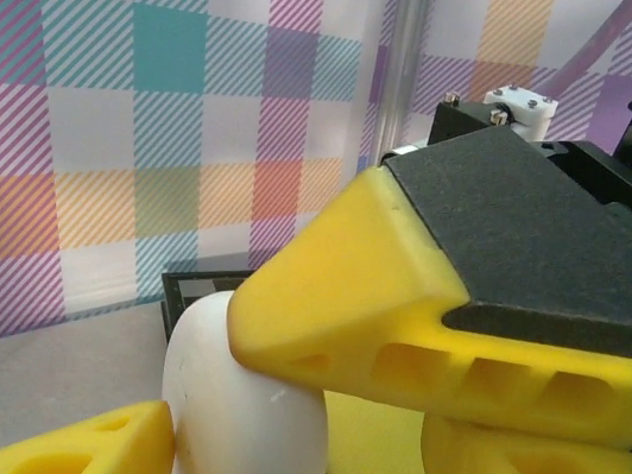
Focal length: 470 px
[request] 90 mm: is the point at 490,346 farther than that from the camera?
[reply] No
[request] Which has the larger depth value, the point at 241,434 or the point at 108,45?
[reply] The point at 108,45
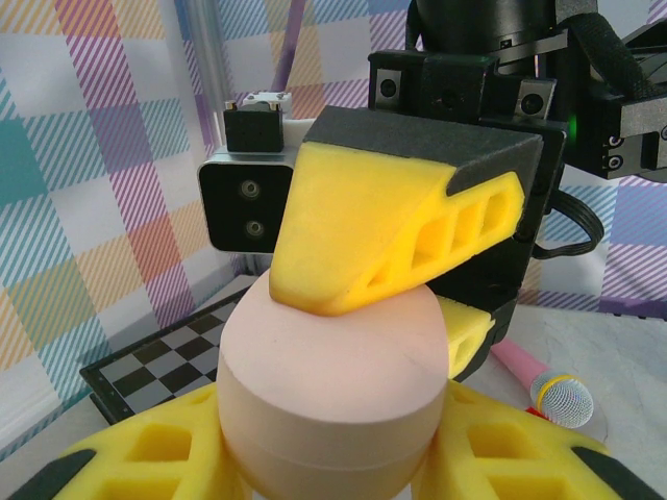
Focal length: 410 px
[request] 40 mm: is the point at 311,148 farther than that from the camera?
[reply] Yes
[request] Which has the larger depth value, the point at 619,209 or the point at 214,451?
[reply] The point at 619,209
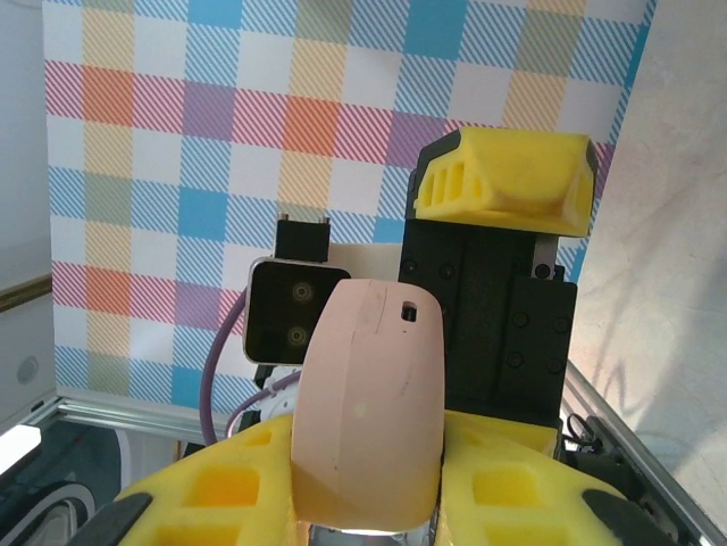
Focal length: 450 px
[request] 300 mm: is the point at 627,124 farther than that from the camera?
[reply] Yes
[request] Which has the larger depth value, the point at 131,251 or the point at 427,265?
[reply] The point at 131,251
